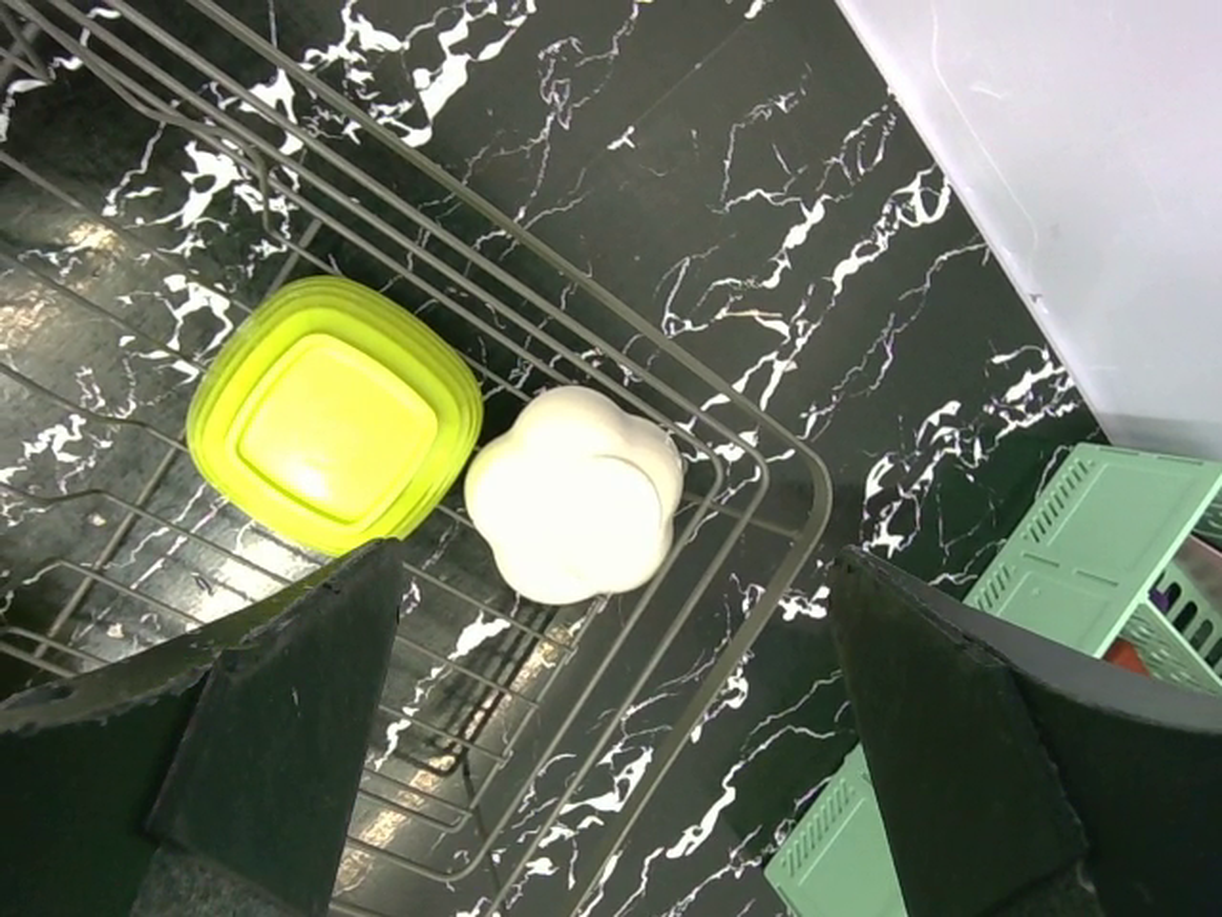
**Question:** Looking through the camera, how would the rack seen at x=155, y=558 have to move, left/right, up/down and forward/back, to end up at the lime green bowl seen at x=333, y=421? Answer in inches. Positive means right and up and forward.
**Answer:** 3.8, 2.2, -2.1

**Question:** Is the lime green bowl seen at x=333, y=421 less than 2 in wide? (Y/N)
**Answer:** N

